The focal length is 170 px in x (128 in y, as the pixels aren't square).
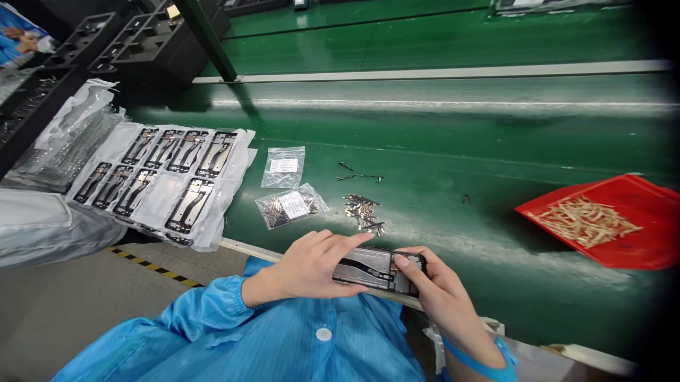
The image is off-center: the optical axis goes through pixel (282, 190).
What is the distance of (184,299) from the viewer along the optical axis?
0.29 metres

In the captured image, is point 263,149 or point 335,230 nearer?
point 335,230

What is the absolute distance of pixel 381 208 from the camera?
351mm

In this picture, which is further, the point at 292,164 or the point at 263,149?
the point at 263,149

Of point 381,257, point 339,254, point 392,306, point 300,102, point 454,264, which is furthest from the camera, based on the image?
point 300,102

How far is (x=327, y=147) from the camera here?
0.42m

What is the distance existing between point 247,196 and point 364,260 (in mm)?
303

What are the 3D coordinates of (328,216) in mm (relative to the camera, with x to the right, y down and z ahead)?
(103, 76, 369)

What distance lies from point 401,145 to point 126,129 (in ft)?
2.63

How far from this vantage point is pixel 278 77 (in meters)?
0.56

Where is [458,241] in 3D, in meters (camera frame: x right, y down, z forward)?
(0.331, 0.127, 0.310)

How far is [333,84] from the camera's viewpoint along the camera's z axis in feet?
1.66

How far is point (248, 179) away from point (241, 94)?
1.558 ft

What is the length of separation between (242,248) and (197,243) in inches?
3.99

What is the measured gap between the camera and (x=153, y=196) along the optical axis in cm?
44.0

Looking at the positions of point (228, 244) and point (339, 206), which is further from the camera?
point (228, 244)

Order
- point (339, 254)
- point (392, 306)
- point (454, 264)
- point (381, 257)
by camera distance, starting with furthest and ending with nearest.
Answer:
point (392, 306) → point (454, 264) → point (381, 257) → point (339, 254)

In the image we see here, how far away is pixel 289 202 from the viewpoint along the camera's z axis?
0.38 metres

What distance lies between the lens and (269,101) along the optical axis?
0.54 m

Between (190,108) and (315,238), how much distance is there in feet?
2.74

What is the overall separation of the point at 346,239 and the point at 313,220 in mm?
146

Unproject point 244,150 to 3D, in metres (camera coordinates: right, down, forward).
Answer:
(-0.098, -0.139, 0.429)

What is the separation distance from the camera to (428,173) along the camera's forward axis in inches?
14.09
